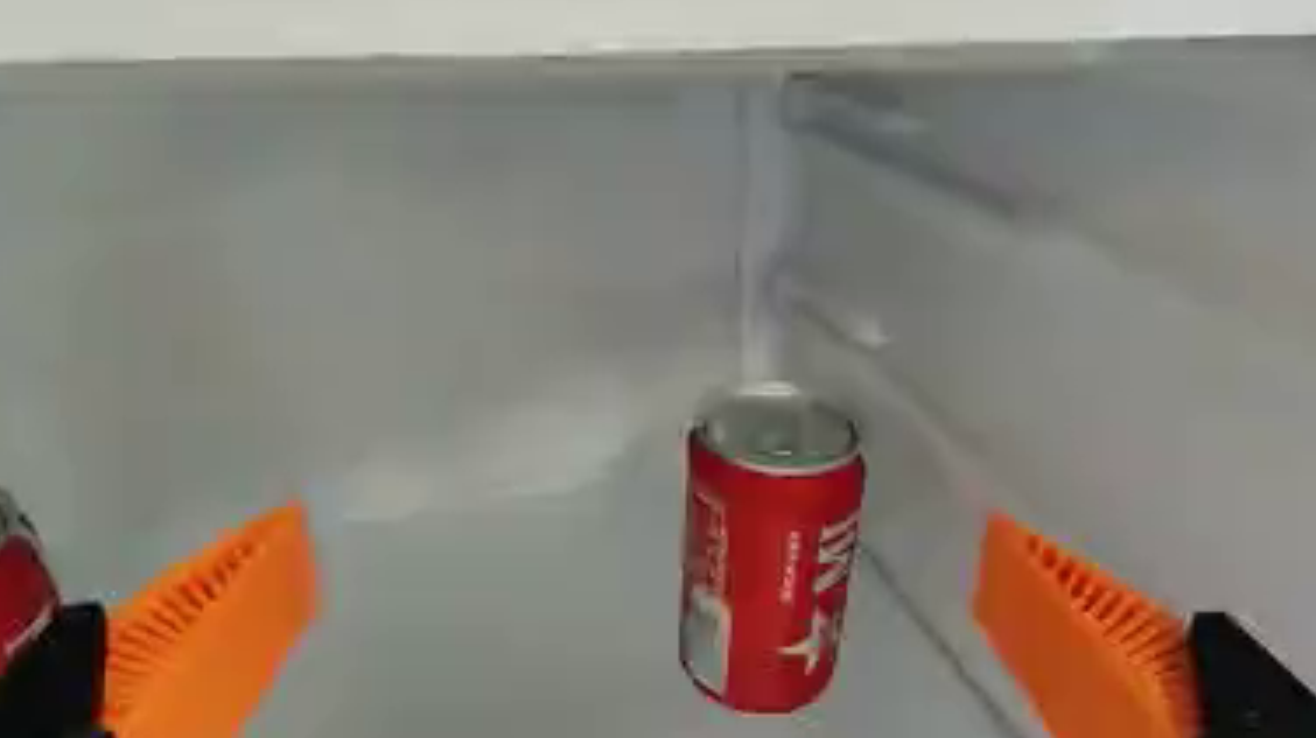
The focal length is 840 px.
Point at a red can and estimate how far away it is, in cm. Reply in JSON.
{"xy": [775, 459], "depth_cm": 25.1}
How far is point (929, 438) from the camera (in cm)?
31.0
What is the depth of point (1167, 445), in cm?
21.1
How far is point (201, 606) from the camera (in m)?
0.139
